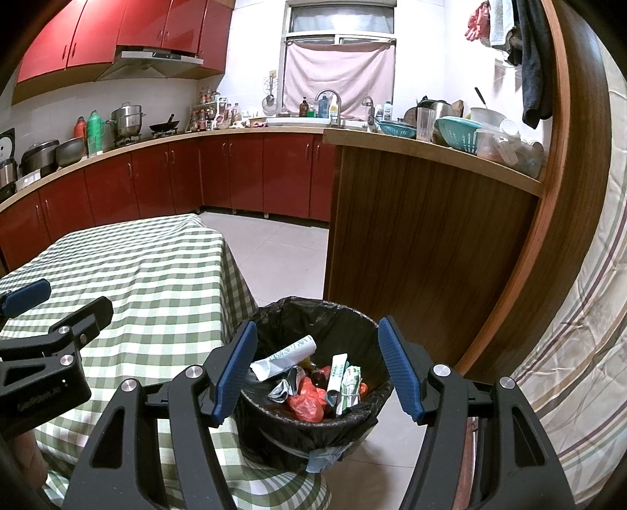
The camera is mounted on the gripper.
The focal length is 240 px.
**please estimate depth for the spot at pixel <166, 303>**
Close to 25cm.

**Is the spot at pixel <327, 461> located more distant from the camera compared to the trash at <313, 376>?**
no

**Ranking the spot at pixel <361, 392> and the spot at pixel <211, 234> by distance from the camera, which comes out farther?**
The spot at pixel <211, 234> is the more distant one.

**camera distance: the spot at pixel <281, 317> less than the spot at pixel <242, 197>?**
yes

